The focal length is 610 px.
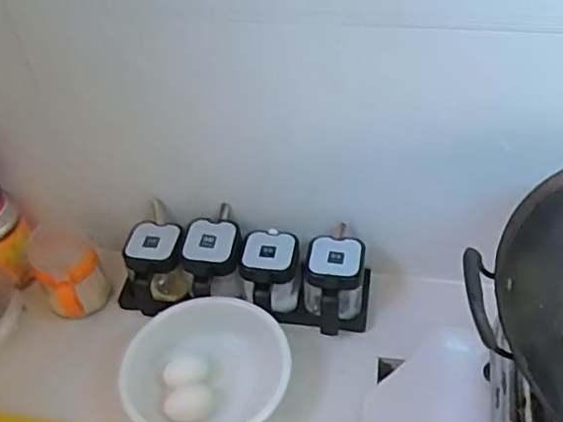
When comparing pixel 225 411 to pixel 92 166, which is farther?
pixel 92 166

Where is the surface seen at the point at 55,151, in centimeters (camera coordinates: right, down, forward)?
(-29.1, -7.6, 79.4)

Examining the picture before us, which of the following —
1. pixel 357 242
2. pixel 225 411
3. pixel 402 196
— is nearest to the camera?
pixel 225 411

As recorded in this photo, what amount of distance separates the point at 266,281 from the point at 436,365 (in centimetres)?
22.7

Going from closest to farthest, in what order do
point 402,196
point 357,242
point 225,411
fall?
1. point 225,411
2. point 357,242
3. point 402,196

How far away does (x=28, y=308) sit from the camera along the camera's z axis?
2.606 ft

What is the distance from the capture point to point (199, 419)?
0.70 metres

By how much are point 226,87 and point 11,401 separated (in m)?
0.52

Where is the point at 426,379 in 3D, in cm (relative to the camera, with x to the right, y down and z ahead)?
(17.1, 19.8, 70.9)

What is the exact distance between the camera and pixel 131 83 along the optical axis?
824 millimetres

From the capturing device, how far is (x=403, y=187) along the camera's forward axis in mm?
903

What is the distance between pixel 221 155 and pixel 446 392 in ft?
1.35

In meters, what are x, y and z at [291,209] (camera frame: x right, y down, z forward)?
(0.013, -0.001, 0.826)

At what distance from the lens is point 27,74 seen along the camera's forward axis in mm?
745

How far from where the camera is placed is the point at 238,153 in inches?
32.93

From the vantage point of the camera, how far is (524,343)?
54.0cm

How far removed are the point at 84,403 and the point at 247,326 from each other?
28.7cm

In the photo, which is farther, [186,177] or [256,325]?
[186,177]

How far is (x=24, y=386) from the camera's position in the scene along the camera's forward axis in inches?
31.57

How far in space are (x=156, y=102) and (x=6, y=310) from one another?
13.19 inches

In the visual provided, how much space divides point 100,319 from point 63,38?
1.194ft

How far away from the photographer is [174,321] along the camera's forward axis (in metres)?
0.73
